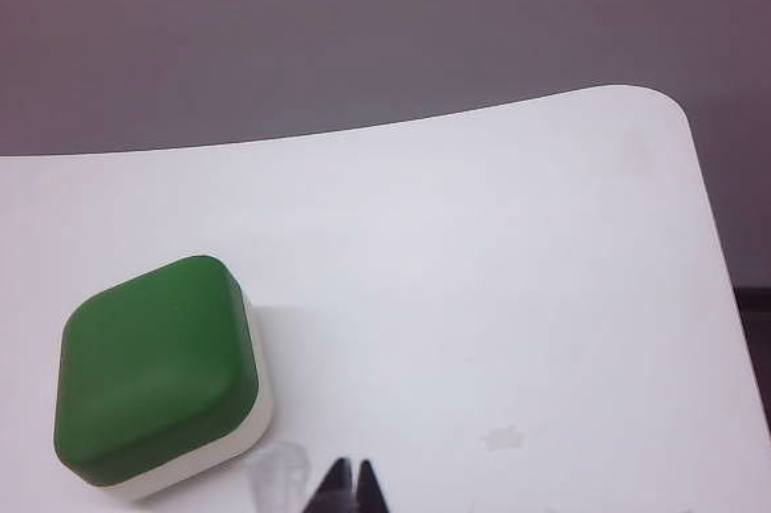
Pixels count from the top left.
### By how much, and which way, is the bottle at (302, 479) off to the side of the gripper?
Not in view

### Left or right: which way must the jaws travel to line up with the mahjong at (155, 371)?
Left

